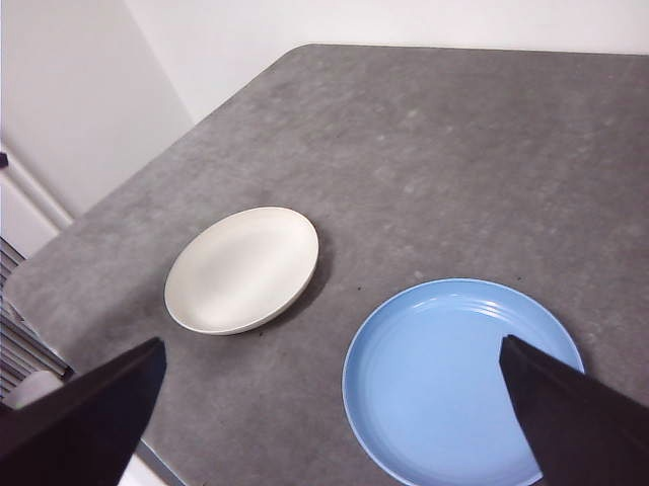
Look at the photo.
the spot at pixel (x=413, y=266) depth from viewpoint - 511 mm
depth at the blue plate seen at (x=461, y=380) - 404 mm
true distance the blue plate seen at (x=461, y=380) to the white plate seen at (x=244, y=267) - 306 mm
